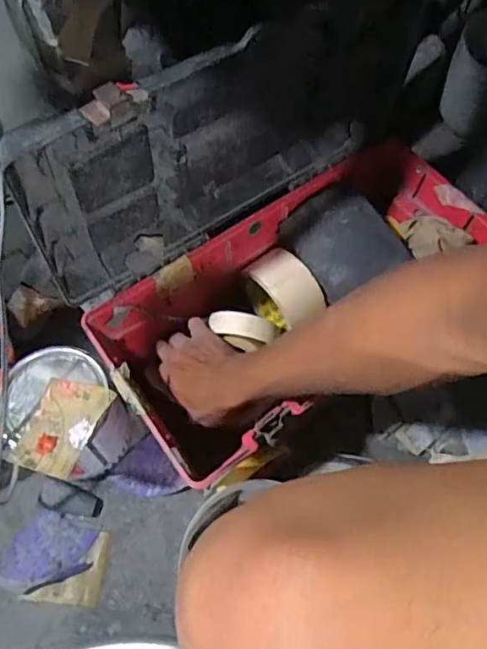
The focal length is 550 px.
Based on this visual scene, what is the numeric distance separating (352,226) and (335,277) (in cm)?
5.9

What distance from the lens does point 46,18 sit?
33.2cm

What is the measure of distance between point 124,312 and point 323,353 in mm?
230

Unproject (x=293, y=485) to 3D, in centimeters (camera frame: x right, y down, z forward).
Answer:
(2.0, 6.2, 21.9)

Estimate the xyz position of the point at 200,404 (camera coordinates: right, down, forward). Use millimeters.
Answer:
(-40, 74, 524)

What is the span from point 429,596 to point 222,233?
434 mm

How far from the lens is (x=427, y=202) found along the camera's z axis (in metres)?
0.633

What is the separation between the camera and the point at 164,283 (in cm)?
55.7

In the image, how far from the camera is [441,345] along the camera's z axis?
0.338 meters

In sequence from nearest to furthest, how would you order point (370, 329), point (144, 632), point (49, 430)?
point (370, 329)
point (49, 430)
point (144, 632)

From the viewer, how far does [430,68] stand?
73.7 cm

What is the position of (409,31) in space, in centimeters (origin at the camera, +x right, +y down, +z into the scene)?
(16.5, -29.1, 52.2)

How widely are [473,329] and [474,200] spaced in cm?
33.8

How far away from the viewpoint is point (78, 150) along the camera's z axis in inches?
15.32

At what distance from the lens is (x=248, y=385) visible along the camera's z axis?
46.9cm

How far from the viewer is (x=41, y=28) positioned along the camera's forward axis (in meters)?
0.342

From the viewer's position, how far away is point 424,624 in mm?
170

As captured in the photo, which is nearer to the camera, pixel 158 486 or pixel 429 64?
pixel 158 486

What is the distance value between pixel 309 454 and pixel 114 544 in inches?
9.24

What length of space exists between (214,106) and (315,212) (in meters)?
0.193

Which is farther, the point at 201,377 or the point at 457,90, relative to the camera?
the point at 457,90

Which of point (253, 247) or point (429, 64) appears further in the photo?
point (429, 64)

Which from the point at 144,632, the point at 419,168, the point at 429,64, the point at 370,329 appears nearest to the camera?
the point at 370,329
